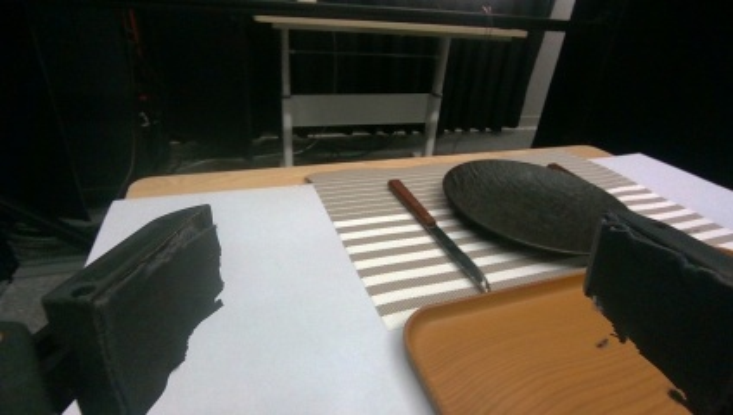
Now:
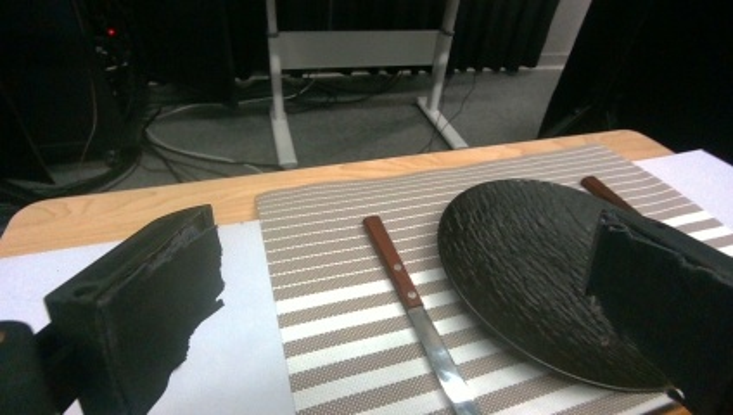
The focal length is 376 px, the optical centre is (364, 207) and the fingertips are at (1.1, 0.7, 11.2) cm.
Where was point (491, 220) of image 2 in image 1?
[480, 182]
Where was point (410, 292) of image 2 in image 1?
[426, 215]
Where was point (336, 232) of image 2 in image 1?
[368, 190]
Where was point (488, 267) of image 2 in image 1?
[481, 204]
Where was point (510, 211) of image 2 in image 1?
[493, 178]
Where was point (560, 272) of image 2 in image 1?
[532, 209]
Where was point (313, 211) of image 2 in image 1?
[349, 180]
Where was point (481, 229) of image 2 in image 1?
[473, 186]
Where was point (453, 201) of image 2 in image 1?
[452, 169]
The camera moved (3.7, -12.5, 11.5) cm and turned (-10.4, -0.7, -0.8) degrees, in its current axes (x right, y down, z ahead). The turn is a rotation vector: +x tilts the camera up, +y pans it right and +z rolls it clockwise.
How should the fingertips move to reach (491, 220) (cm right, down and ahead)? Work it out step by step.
Same point in image 1: (480, 182)
Lens distortion: small
Without the rotation = (480, 182) rotated by (10.4, 0.7, 0.8) degrees = (489, 113)
Shift in y = 113 - 220 = -107 px
Pixels from centre = 113 - 207 = -94 px
Depth = (focal length * move down - pixels from centre * move ahead) / shift = (376 * (-12.5) - (-94) * 11.5) / (-107) = (-4700 - (-1081)) / (-107) = -3619 / (-107) = 33.8 cm
Right of the camera = (x - centre x) * depth / focal length = (491 - 364) * 33.8 / 376 = 11.4 cm
Down from the camera = (y - centre y) * depth / focal length = (220 - 207) * 33.8 / 376 = 1.2 cm
From the fingertips = (right, down, depth) - fingertips = (11.4, 1.2, 33.8) - (1.1, 0.7, 11.2) = (10.3, 0.5, 22.6) cm
Between the fingers? no
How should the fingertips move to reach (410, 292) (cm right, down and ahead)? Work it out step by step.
Same point in image 1: (426, 215)
Lens distortion: small
Without the rotation = (426, 215) rotated by (10.4, 0.7, 0.8) degrees = (432, 147)
Shift in y = 147 - 292 = -145 px
Pixels from centre = 147 - 207 = -60 px
Depth = (focal length * move down - pixels from centre * move ahead) / shift = (376 * (-12.5) - (-60) * 11.5) / (-145) = (-4700 - (-690)) / (-145) = -4010 / (-145) = 27.7 cm
Right of the camera = (x - centre x) * depth / focal length = (410 - 364) * 27.7 / 376 = 3.4 cm
Down from the camera = (y - centre y) * depth / focal length = (292 - 207) * 27.7 / 376 = 6.3 cm
From the fingertips = (right, down, depth) - fingertips = (3.4, 6.3, 27.7) - (1.1, 0.7, 11.2) = (2.3, 5.6, 16.5) cm
Between the fingers? no
